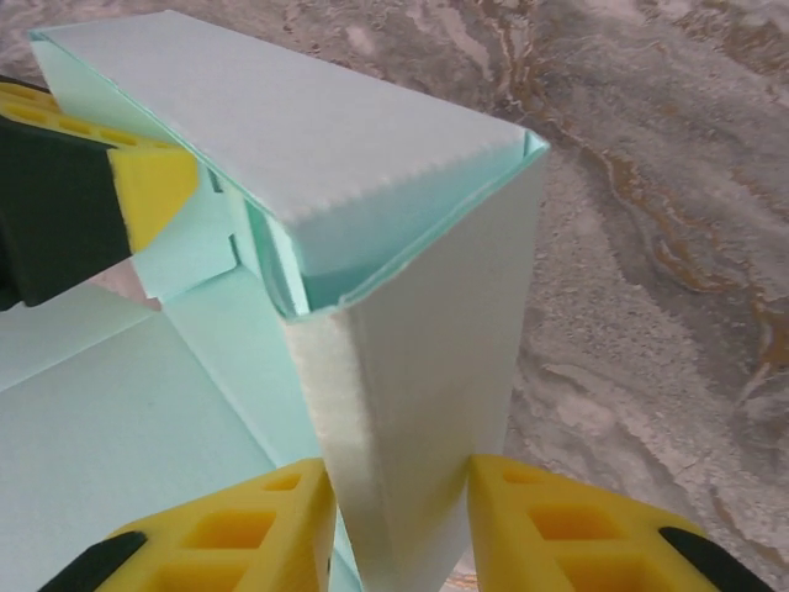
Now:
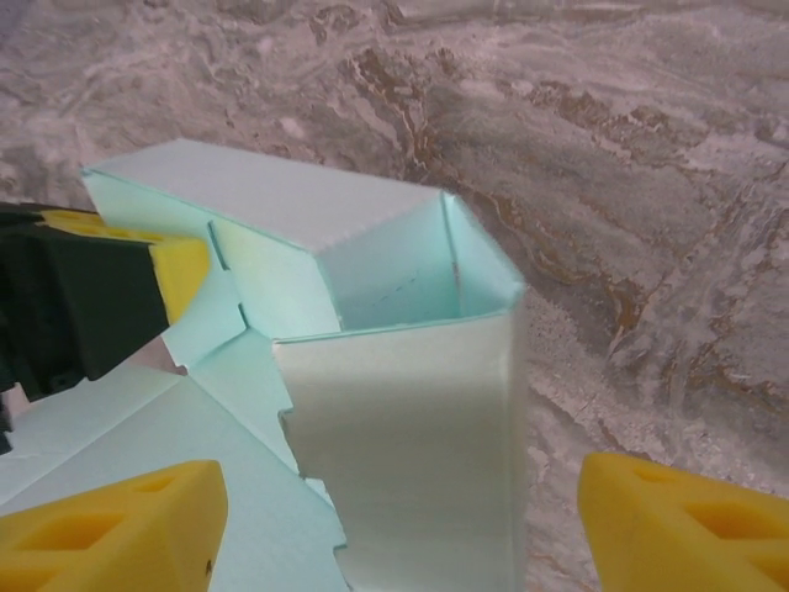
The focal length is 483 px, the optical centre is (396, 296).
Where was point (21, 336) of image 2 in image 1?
out of view
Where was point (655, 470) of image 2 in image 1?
on the gripper
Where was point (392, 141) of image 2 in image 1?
[482, 68]
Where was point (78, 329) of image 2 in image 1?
moved
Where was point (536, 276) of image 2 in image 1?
[652, 274]
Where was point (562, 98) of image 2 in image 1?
[732, 26]
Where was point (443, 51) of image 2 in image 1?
out of view
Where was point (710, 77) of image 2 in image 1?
out of view
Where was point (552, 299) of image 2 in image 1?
[670, 308]
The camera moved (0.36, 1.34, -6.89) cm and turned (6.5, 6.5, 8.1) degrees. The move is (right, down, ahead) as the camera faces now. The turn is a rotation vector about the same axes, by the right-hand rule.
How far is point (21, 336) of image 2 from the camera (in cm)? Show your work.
Match in image 1: out of view, so can't triangulate
Depth ≈ 16.9 cm
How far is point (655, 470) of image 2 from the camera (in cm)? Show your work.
Match in image 1: it moves with the camera, so can't triangulate
Depth ≈ 8.2 cm
